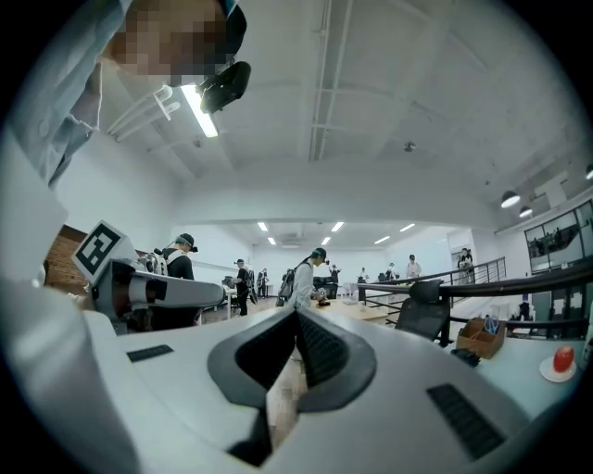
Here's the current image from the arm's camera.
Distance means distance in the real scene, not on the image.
1. What is the Euclidean distance between point (373, 158) and point (180, 208)?
around 14.4ft
2. From this vantage point, how far off is point (180, 208)?
around 8.1ft
3. Of point (373, 158) and point (299, 136), which is a longer way from the camera?
point (373, 158)
